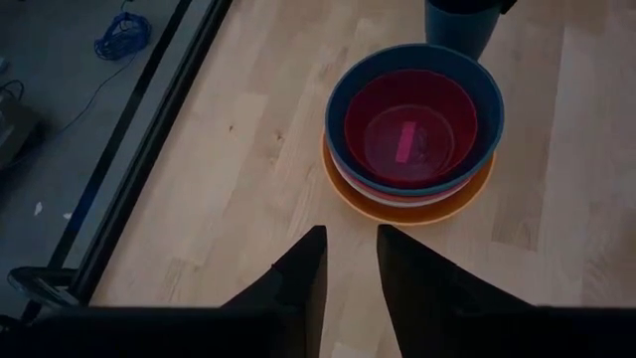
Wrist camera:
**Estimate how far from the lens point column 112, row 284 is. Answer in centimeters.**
39.6 cm

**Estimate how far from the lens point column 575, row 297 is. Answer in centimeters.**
31.0 cm

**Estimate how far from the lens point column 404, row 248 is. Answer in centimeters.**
8.5 cm

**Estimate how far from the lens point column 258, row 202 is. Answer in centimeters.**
39.8 cm

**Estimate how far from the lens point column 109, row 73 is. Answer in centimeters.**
166.1 cm

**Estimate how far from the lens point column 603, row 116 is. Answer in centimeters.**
36.0 cm

